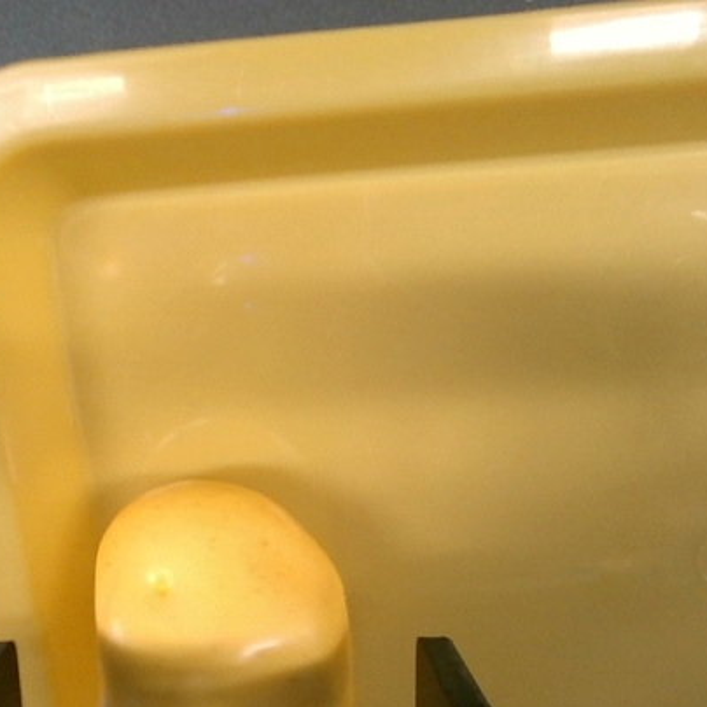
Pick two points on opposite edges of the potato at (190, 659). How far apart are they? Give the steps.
Physical span: about 5.7 cm
Edges: (100, 659), (352, 659)
Span in pixels = 352 - 100 = 252 px
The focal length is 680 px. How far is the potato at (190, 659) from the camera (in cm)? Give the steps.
Depth = focal length * physical span / span in pixels = 680 * 5.7 / 252 = 15.4 cm
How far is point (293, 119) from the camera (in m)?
0.138
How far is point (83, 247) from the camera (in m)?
0.164
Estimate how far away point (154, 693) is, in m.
0.146
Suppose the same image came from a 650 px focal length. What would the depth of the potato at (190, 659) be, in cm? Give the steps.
Depth = focal length * physical span / span in pixels = 650 * 5.7 / 252 = 14.7 cm
